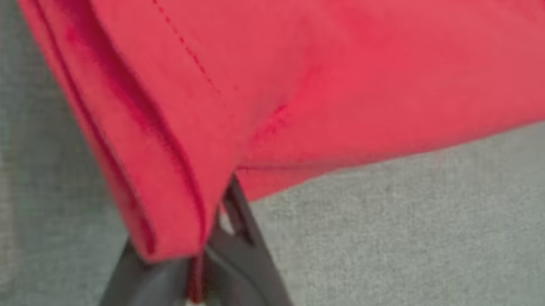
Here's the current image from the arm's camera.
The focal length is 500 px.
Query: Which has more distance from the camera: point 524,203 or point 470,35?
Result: Point 524,203
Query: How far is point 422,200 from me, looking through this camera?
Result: 8.4 inches
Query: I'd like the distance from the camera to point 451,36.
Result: 8.2 inches
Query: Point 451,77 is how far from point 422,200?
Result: 2.0 inches
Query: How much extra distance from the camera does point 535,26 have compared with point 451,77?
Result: 2.3 inches
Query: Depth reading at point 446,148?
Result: 8.9 inches
